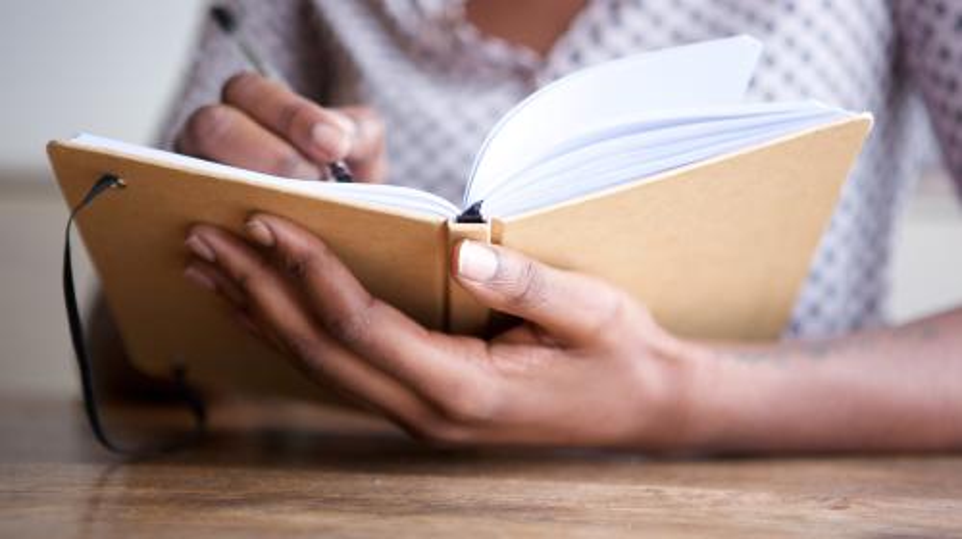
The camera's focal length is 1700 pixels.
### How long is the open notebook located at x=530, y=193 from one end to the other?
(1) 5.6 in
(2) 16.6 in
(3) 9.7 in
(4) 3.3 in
(3)

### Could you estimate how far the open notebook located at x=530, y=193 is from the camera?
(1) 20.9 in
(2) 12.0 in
(1)

